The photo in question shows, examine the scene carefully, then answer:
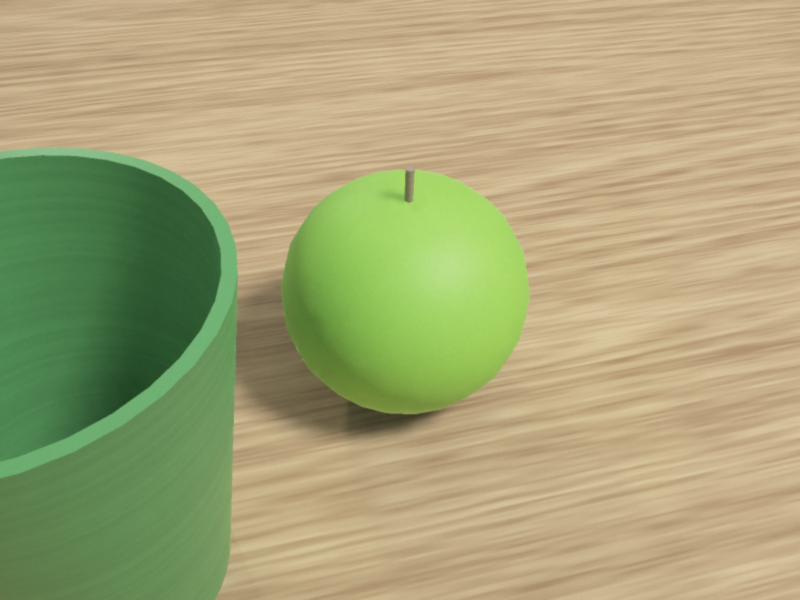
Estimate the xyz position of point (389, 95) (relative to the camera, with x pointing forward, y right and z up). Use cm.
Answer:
(39.1, -0.5, 9.9)

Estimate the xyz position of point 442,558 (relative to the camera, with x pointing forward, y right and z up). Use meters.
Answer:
(0.217, 0.011, -0.069)

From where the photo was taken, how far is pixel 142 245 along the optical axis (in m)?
0.185

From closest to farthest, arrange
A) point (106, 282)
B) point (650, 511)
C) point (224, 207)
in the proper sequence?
1. point (106, 282)
2. point (650, 511)
3. point (224, 207)

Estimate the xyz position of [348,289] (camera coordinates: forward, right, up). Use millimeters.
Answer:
(210, -13, 3)

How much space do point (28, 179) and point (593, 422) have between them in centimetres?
17.2

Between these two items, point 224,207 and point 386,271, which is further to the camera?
point 224,207

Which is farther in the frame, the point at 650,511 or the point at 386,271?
the point at 650,511

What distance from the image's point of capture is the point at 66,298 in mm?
196

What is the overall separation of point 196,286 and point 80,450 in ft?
0.207

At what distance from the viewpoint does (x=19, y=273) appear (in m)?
0.189

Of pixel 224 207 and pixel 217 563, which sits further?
pixel 224 207

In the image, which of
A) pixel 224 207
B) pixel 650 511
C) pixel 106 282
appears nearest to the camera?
pixel 106 282

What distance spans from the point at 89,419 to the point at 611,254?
0.195 meters

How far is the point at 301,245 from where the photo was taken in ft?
0.734

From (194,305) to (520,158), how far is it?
0.684ft

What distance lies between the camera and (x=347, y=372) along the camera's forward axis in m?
0.218

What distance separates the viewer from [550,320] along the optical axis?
283mm

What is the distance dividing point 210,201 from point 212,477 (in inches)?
2.22

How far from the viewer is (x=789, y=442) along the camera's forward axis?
24.8 cm

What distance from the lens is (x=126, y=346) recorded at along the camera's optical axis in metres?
0.206

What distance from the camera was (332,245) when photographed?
0.704ft

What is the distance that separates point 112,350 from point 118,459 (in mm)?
84
